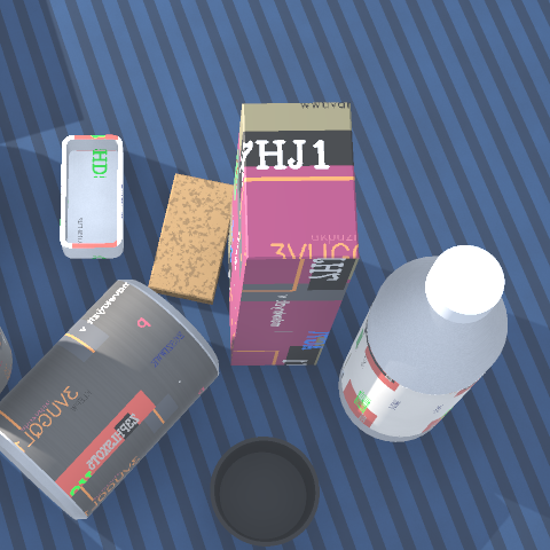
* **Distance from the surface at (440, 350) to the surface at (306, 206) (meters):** 0.086
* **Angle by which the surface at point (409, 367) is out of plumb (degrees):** 23
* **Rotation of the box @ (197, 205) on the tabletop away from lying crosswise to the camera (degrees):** 79
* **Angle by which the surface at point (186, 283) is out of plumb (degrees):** 90
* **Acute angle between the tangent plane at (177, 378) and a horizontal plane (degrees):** 46
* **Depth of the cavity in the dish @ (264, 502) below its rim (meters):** 0.016
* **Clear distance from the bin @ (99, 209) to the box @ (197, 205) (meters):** 0.020
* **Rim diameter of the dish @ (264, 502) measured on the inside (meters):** 0.053
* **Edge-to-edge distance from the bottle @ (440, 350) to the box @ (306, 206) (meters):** 0.014
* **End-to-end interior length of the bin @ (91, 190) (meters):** 0.063
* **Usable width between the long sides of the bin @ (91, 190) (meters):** 0.030
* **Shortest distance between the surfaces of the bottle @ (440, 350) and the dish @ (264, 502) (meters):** 0.036
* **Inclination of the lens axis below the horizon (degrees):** 72
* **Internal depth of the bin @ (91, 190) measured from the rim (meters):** 0.016
